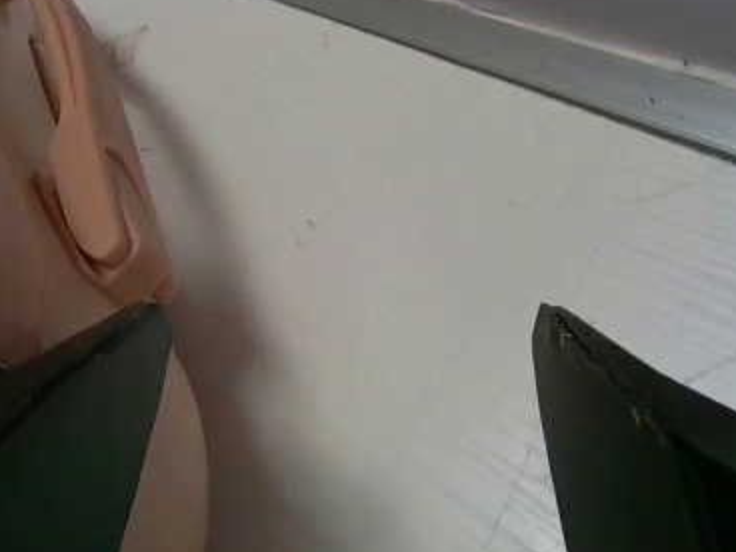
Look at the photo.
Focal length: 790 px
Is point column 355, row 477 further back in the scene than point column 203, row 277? no
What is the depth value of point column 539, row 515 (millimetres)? 188 mm
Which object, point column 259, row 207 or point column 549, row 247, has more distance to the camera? point column 259, row 207
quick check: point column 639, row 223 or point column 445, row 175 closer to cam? point column 639, row 223
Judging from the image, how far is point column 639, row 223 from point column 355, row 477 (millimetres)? 103 mm
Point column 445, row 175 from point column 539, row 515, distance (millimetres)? 106 mm
